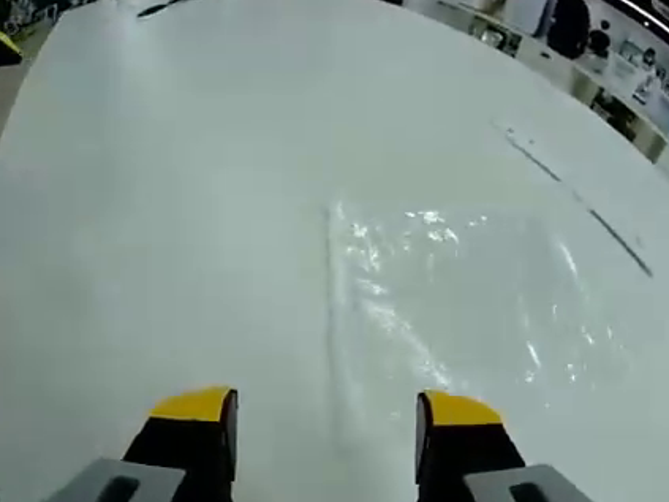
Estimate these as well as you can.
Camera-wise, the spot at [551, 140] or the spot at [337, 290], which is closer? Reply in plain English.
For the spot at [551, 140] versus the spot at [337, 290], closer to the camera is the spot at [337, 290].

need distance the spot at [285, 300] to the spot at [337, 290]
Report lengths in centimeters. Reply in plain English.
A straight line from the spot at [285, 300] to the spot at [337, 290] would be 3.1 cm long.

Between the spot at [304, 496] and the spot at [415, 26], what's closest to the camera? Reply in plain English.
Of the two, the spot at [304, 496] and the spot at [415, 26], the one nearest the camera is the spot at [304, 496].

